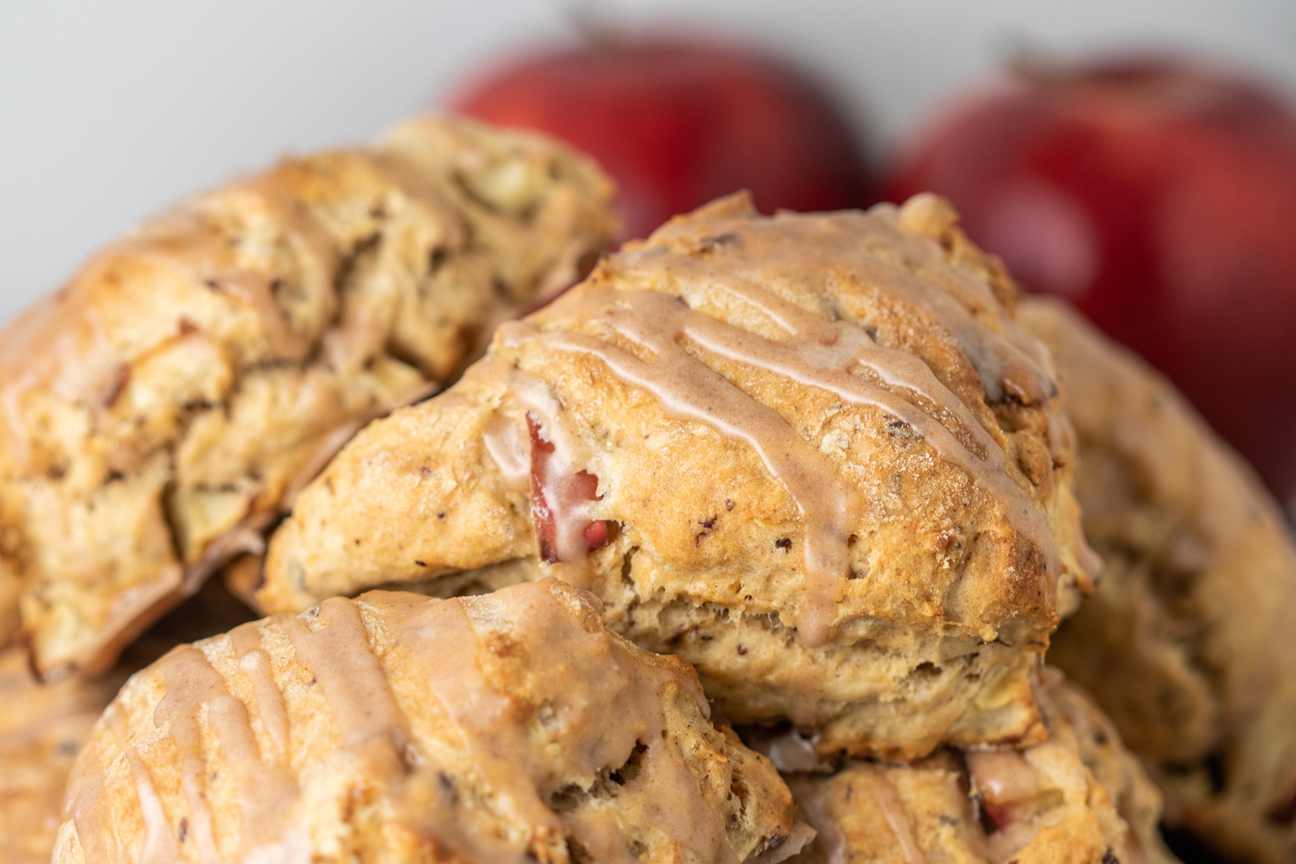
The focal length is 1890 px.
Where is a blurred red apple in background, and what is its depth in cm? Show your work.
Pixel: (683, 124)
Endpoints: (469, 86), (862, 160)
Size in the image = sqrt((862 - 469)^2 + (160 - 86)^2) = 400 px
Physical size ≈ 8.4 cm
Depth = focal length * physical size / size in the image = 1890 * 8.4 / 400 = 39.7 cm
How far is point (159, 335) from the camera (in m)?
0.204
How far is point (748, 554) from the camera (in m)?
0.175
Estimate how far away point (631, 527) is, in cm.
17.7
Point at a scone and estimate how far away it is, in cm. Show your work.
Pixel: (748, 474)
Endpoints: (340, 455), (1072, 500)
Size in the image = sqrt((1072 - 340)^2 + (500 - 455)^2) = 733 px
Physical size ≈ 7.0 cm
Depth = focal length * physical size / size in the image = 1890 * 7.0 / 733 = 18.0 cm
